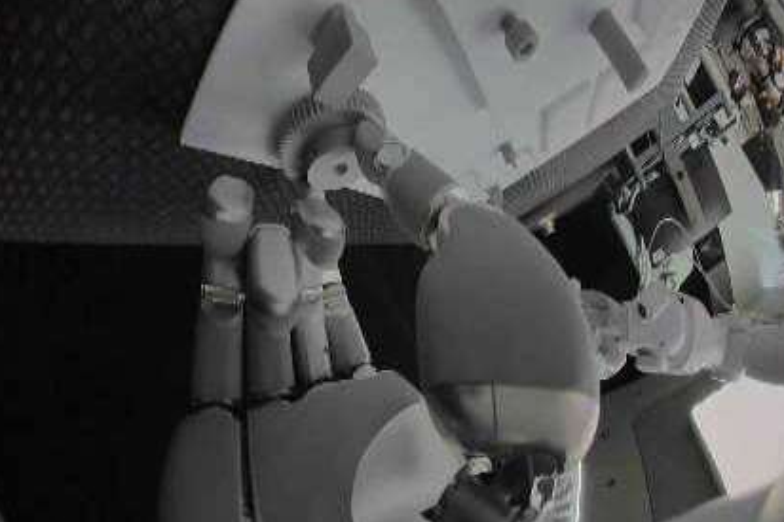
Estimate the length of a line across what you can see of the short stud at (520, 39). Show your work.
True size ≈ 1.5 cm
Edges: (516, 16), (525, 59)
Size in pixels = √((525 − 516)² + (59 − 16)²) = 44 px
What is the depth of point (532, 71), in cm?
12.6
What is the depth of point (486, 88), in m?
0.126
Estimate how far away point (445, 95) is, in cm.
14.2
